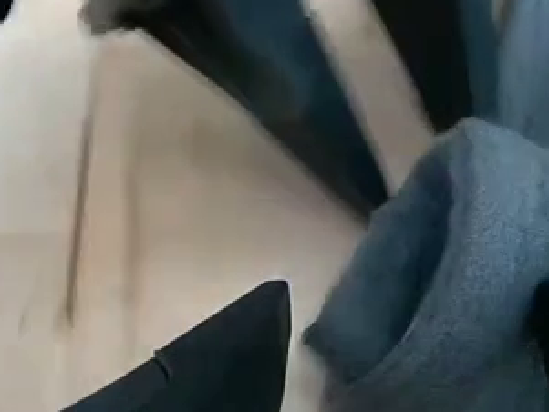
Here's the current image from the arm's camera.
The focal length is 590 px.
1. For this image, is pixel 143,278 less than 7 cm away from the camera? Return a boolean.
False
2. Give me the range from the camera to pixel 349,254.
13.8 cm.
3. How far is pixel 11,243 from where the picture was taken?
13.9 cm.
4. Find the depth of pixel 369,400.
10.8 cm.
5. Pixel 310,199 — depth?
14.5 cm.
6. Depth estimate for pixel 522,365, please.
10.5 cm.
